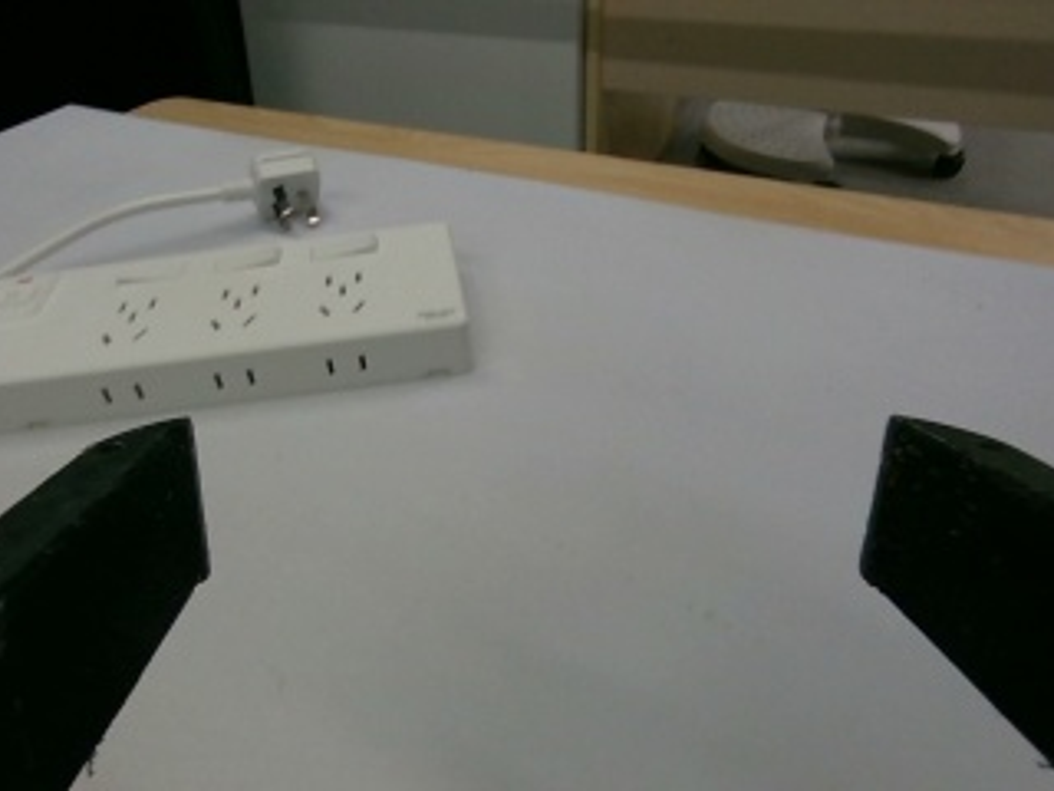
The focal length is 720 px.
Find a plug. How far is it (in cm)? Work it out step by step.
Pixel: (281, 169)
Edge pixels: (282, 154), (290, 220)
Apparent span = √((290 − 282)² + (220 − 154)²) = 66 px
True span ≈ 3.5 cm
Depth = focal length × true span ÷ apparent span = 720 × 3.5 ÷ 66 = 38.2 cm
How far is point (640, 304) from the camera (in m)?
0.31
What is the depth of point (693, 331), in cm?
29.7
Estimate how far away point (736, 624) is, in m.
0.19
